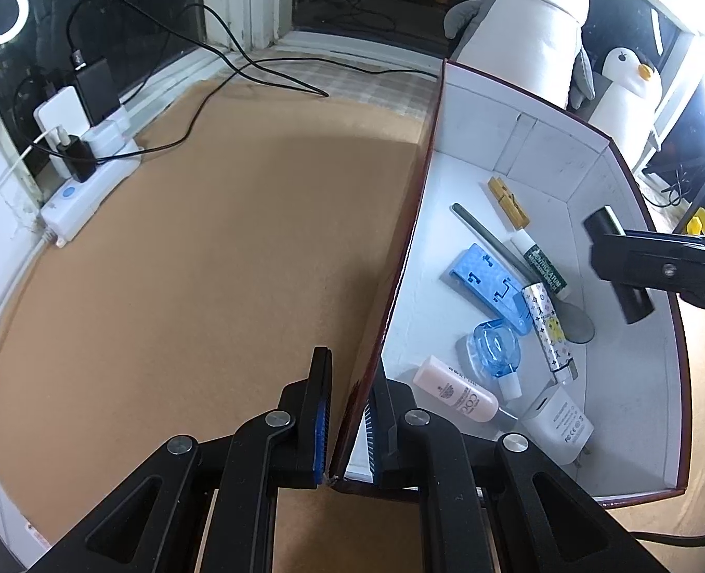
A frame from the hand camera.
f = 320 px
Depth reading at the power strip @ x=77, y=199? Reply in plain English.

The camera sees the power strip @ x=77, y=199 at a depth of 20.0 cm.

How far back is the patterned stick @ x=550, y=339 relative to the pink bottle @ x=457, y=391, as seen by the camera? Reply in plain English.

The camera's distance to the patterned stick @ x=550, y=339 is greater than its distance to the pink bottle @ x=457, y=391 by 2.9 cm.

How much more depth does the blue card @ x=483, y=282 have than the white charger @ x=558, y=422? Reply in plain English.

The depth of the blue card @ x=483, y=282 exceeds that of the white charger @ x=558, y=422 by 6.3 cm.

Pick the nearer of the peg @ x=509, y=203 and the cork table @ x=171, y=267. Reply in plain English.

Between the peg @ x=509, y=203 and the cork table @ x=171, y=267, the one more in the foreground is the cork table.

